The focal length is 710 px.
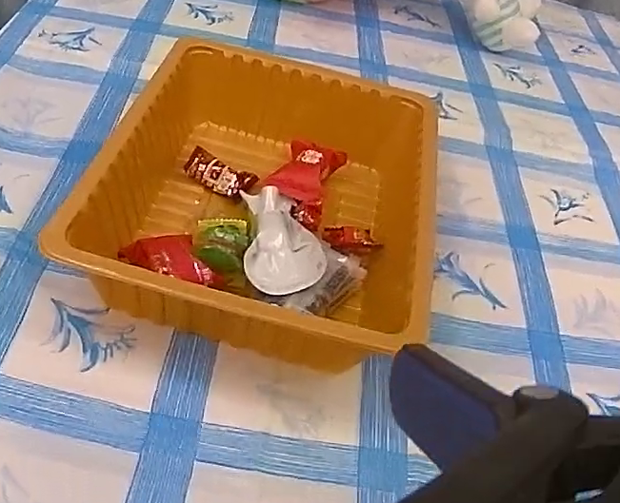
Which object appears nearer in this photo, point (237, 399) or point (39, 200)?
point (237, 399)

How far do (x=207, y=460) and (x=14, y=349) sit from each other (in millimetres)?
129

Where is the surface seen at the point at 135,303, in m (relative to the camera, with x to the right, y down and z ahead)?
(-0.100, 0.031, 0.403)

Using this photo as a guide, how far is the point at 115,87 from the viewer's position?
59.3 cm

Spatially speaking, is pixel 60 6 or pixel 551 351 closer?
pixel 551 351

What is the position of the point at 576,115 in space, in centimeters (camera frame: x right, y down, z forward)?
(29.4, -13.8, 72.4)

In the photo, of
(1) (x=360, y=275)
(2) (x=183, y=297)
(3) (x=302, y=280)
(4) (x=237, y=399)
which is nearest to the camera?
(2) (x=183, y=297)

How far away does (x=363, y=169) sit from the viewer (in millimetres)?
578

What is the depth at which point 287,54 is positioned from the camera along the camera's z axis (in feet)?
2.272

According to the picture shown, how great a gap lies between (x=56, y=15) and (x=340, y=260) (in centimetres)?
42.1

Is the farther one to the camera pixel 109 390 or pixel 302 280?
pixel 302 280

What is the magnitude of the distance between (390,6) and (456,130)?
270 mm

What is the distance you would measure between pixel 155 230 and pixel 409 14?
1.646 ft

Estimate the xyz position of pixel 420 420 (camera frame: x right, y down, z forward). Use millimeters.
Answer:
(22, 32, 131)

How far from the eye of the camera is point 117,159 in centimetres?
42.9

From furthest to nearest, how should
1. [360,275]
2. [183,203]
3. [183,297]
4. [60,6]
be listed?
1. [60,6]
2. [183,203]
3. [360,275]
4. [183,297]

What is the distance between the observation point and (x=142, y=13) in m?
0.703

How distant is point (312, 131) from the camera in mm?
573

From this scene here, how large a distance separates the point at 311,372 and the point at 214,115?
0.825 feet

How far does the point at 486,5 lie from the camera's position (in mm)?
746

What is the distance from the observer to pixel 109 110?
22.29 inches

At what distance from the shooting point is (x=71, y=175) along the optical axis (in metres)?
0.499

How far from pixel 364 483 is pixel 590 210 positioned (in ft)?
1.172
